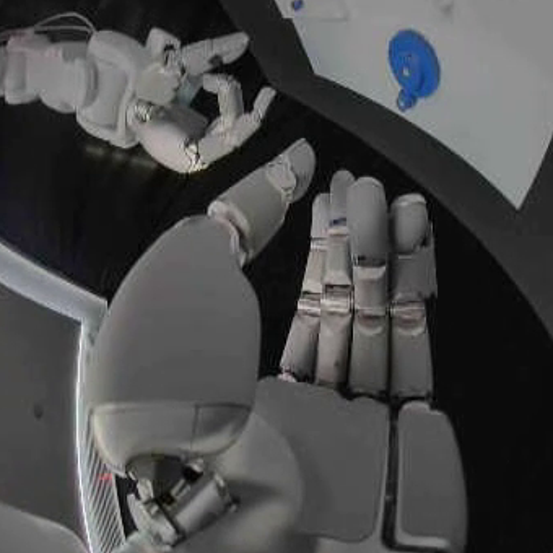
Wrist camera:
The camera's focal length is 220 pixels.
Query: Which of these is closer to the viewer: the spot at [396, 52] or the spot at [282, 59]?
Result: The spot at [396, 52] is closest.
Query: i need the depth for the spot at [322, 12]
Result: Roughly 0.194 meters.
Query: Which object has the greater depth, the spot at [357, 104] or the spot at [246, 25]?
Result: I'd go with the spot at [246, 25].
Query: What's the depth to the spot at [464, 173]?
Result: Approximately 0.198 meters.
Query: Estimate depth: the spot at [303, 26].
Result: Maybe 0.262 meters.
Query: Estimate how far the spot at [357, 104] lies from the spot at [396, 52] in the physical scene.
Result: Looks like 0.192 meters.
